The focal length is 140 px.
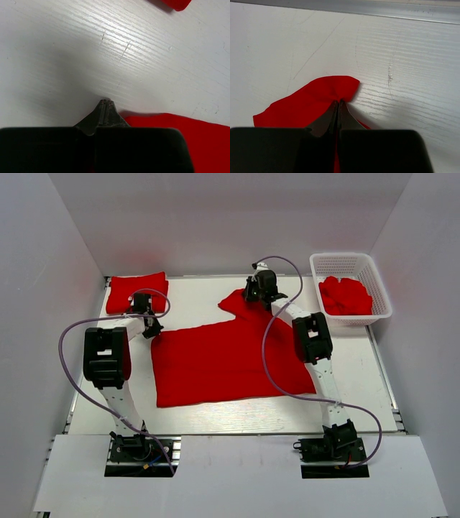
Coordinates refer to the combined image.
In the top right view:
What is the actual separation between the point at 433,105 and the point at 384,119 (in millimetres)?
45

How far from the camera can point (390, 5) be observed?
0.163 metres

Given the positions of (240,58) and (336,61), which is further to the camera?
(240,58)

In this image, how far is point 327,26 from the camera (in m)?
0.182

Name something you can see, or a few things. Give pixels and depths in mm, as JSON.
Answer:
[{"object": "metal rail", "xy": [374, 9], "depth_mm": 168}]

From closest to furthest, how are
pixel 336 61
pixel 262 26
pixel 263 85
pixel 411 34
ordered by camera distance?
pixel 411 34 < pixel 336 61 < pixel 263 85 < pixel 262 26

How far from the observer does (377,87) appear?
0.480 ft

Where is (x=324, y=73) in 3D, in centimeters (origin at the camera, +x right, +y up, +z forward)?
(-2.5, 1.9, 17.0)

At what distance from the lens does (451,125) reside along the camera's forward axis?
0.393 ft

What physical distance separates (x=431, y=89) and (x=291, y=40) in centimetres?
18.4

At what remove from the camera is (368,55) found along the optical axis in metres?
0.156

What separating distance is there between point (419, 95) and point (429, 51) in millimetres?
45

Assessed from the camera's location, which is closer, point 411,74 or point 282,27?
point 411,74

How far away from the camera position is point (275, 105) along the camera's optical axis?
18.0cm

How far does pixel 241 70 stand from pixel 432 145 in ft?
0.889

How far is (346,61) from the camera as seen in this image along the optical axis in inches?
6.44

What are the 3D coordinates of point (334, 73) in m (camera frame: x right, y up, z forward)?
(-0.013, 0.018, 0.166)

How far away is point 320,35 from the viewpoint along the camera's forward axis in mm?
183
